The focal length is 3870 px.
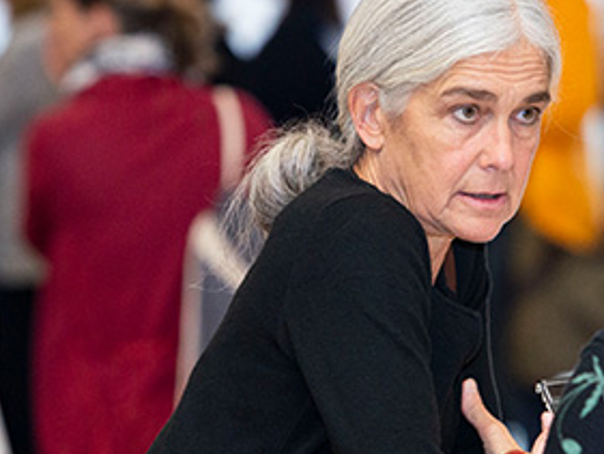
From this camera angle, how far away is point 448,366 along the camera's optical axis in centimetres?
371

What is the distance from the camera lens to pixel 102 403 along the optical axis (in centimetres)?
770

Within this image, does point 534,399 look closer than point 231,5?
Yes

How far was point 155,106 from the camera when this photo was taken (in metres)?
7.64

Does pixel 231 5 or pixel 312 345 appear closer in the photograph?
pixel 312 345

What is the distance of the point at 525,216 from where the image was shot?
32.7ft

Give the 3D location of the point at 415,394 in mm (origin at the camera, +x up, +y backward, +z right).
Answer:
(-149, -3442, 101)

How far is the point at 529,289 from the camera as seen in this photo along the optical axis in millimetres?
10116

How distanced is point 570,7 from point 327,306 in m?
6.31

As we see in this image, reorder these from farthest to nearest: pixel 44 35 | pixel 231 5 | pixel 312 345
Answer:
pixel 231 5
pixel 44 35
pixel 312 345

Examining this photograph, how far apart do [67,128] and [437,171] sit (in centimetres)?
400

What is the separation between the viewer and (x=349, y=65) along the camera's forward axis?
149 inches

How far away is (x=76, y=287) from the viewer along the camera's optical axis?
7.73 meters

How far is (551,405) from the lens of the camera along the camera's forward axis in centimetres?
365

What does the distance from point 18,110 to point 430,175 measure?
6.00m

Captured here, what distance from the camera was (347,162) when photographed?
3892 mm

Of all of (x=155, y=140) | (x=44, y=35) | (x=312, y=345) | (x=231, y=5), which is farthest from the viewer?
(x=231, y=5)

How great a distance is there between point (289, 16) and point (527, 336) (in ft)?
3.48

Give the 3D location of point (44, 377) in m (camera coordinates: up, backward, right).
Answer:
(-0.31, -7.91, -0.53)

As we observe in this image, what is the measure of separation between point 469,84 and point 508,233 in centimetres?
636

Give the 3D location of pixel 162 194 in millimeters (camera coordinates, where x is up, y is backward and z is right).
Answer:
(63, -7596, -274)

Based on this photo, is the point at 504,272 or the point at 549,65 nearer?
the point at 549,65

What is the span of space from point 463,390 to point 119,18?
13.4ft
